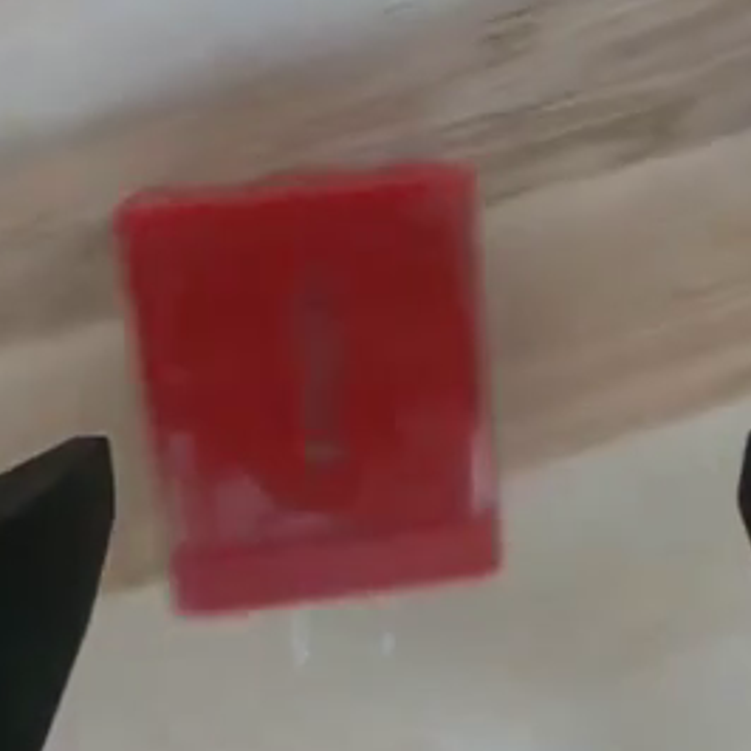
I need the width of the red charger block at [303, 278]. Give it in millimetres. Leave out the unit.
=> 46
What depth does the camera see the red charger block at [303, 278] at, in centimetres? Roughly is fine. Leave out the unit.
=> 12
